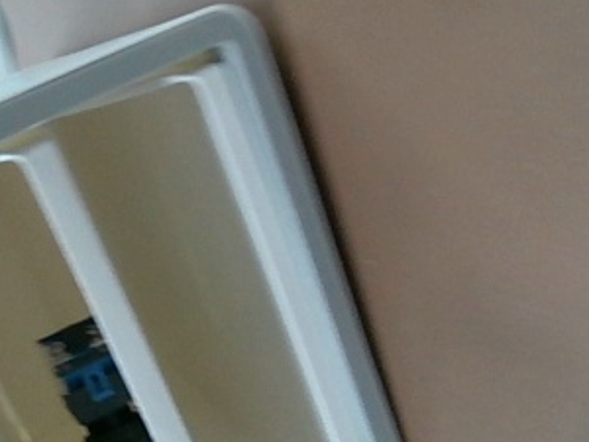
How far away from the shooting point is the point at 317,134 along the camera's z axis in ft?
0.933

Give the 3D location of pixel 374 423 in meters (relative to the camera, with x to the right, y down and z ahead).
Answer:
(0.033, 0.085, 0.321)

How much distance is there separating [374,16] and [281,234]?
0.309ft

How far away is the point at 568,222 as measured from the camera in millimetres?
197

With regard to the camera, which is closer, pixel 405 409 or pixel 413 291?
pixel 413 291

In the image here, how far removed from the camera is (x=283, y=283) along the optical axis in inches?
11.61

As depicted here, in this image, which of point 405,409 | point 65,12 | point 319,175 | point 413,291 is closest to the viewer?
point 413,291

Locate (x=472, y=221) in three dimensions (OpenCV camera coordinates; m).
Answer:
(0.052, 0.000, 0.229)

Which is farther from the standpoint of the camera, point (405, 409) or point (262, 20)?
point (405, 409)

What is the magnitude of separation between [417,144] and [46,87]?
0.382ft

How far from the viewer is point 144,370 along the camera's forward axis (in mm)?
268

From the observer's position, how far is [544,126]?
19.0 cm

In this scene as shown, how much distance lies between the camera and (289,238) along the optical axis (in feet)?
0.949

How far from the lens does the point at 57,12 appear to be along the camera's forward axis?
501 millimetres

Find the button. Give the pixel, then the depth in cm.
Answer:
(105, 429), 30.8 cm

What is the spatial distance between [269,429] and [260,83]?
24.0 centimetres

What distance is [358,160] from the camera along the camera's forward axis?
0.268 m

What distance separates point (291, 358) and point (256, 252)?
2.00 inches
